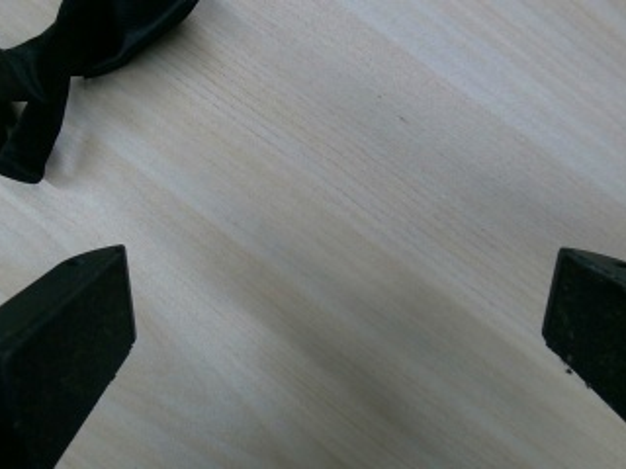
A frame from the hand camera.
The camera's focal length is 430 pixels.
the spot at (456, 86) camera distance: 0.13 m.
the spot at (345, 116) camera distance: 0.14 m.
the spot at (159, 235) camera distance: 0.14 m.
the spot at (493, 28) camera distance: 0.13 m.
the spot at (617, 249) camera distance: 0.13 m.
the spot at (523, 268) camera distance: 0.13 m.
